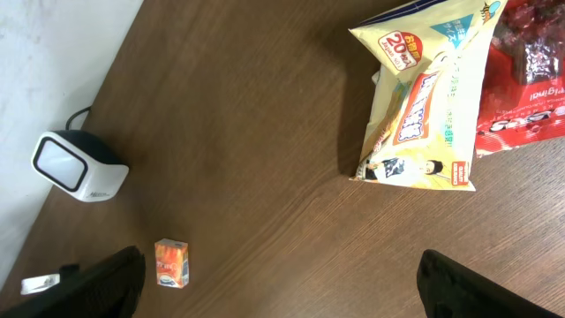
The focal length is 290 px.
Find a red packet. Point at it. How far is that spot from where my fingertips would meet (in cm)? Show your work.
Where the fingertips would meet: at (279, 263), depth ≈ 9.5 cm
Red packet: at (171, 250), depth ≈ 48.4 cm
Ahead = object depth - fingertip depth = 48.4 - 9.5 = 38.9 cm
Right of the fingertips ≈ -18.3 cm
Down from the fingertips ≈ 12.2 cm
Total distance = √(ahead² + right² + down²) = √(38.9² + (-18.3)² + 12.2²) = 44.7 cm
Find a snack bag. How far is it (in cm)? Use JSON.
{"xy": [426, 39], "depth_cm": 24.1}
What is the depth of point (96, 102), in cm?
53.1
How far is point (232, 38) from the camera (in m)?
0.417
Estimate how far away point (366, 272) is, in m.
0.381
